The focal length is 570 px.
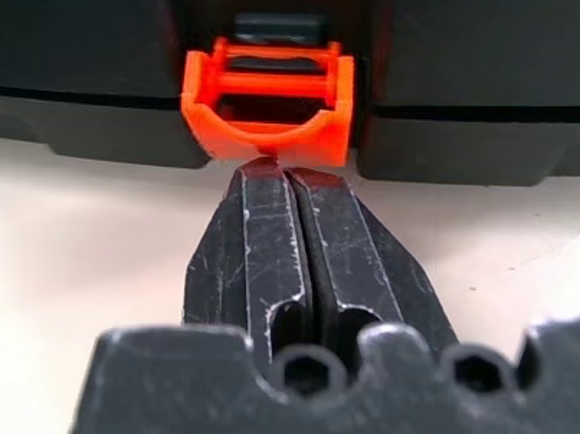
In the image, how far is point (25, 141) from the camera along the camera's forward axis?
144 mm

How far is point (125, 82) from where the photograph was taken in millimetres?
108

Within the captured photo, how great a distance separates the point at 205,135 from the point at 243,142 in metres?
0.012

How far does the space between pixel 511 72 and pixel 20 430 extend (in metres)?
0.110

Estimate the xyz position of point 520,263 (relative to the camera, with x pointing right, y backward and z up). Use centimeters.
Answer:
(4.5, -11.6, -0.9)

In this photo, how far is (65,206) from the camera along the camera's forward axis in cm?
13.3

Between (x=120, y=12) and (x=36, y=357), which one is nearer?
(x=120, y=12)

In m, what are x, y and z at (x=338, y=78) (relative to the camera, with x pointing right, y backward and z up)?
(0.008, -0.087, 0.021)

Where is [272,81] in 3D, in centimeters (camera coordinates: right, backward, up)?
(-0.3, -9.5, 2.3)

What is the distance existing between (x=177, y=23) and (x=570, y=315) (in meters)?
0.086

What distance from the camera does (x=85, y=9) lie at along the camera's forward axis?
0.296 ft

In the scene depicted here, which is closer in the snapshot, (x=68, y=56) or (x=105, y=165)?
(x=68, y=56)

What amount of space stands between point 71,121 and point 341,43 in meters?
0.066

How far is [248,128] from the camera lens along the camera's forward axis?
92 millimetres

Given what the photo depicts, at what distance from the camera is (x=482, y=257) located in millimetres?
117

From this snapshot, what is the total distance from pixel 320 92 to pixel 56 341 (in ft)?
0.246

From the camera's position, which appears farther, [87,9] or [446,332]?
[87,9]

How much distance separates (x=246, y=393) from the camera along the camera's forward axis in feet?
0.156

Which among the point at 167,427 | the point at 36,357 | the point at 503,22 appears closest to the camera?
the point at 167,427

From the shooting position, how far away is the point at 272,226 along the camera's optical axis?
0.236ft

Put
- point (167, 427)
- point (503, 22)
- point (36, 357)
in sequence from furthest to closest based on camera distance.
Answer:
point (36, 357) → point (503, 22) → point (167, 427)

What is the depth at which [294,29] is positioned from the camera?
9.6 centimetres
